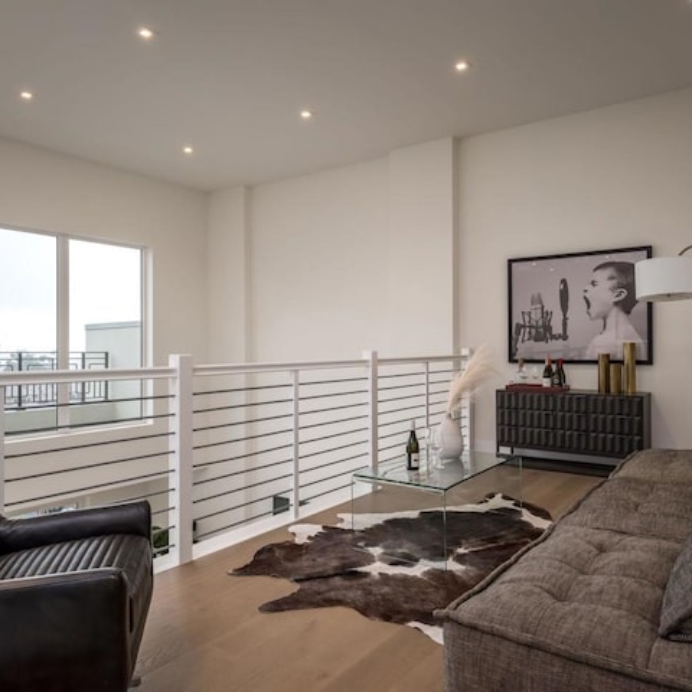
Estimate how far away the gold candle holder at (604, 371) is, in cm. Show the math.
Edges: (603, 353), (603, 394)
Physical size ≈ 32.9 cm
Apparent size = 394 - 353 = 41 px
Focal length ≈ 590 px
Distance = focal length · physical size / apparent size = 590 · 32.9 / 41 = 473.4 cm
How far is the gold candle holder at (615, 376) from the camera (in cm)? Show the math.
Edges: (616, 362), (615, 394)
Physical size ≈ 26.0 cm
Apparent size = √((616 - 615)² + (394 - 362)²) = 32 px
Distance = focal length · physical size / apparent size = 590 · 26.0 / 32 = 479.4 cm
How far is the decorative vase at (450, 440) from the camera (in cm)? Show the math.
Edges: (449, 414), (452, 460)
Physical size ≈ 26.9 cm
Apparent size = √((452 - 449)² + (460 - 414)²) = 46 px
Distance = focal length · physical size / apparent size = 590 · 26.9 / 46 = 345.0 cm
